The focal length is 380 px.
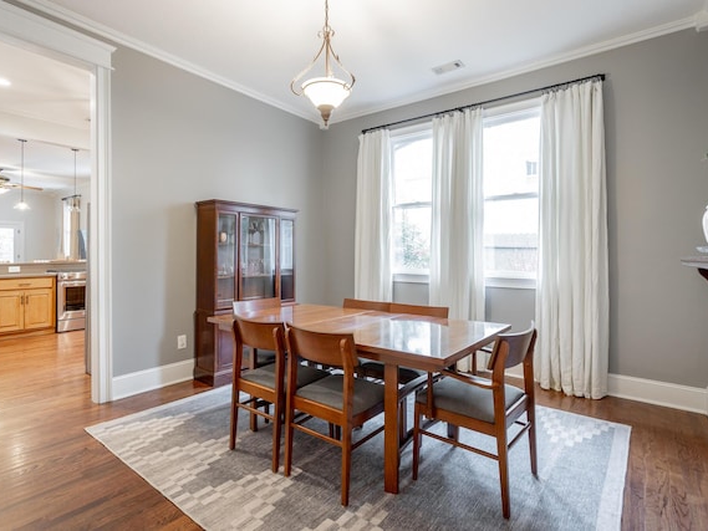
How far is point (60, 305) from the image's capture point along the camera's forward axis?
5898mm

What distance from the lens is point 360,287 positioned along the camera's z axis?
4507 mm

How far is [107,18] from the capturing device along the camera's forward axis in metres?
2.84

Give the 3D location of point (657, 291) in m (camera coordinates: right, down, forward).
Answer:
(2.36, 0.20, 2.89)

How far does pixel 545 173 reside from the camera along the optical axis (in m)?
3.30

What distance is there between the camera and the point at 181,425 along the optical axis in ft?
8.58

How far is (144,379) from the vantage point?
3.29 metres

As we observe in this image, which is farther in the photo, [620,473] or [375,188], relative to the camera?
[375,188]

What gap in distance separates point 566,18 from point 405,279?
271 cm

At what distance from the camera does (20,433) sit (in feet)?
8.23

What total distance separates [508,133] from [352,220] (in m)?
2.01

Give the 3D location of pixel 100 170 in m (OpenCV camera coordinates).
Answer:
(-1.97, -0.74, 2.99)

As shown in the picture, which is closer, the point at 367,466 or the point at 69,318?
the point at 367,466

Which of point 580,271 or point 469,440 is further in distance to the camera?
point 580,271

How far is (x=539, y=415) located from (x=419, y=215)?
2.35 m

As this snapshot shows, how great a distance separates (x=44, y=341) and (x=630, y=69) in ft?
23.8

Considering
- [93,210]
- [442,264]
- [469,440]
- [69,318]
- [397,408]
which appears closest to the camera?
[397,408]

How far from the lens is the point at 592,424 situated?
2.57 m

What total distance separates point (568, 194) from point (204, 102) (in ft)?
11.3

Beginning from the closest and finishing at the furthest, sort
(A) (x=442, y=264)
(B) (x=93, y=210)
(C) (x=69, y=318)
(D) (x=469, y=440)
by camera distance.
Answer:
1. (D) (x=469, y=440)
2. (B) (x=93, y=210)
3. (A) (x=442, y=264)
4. (C) (x=69, y=318)

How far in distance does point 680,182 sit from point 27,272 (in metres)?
8.03

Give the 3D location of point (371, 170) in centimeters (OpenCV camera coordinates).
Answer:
(21, -111, 446)

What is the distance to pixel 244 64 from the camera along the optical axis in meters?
3.53
